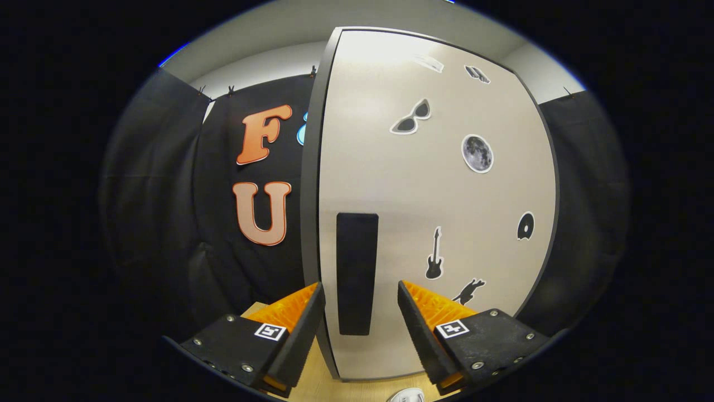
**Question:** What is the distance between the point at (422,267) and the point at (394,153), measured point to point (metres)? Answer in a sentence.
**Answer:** The point at (394,153) lies at a distance from the point at (422,267) of about 0.129m.

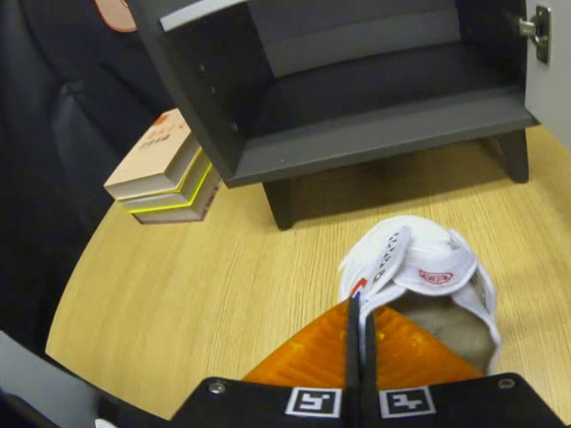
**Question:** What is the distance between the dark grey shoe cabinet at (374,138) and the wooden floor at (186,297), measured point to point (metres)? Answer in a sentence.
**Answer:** The wooden floor at (186,297) lies at a distance from the dark grey shoe cabinet at (374,138) of about 0.315m.

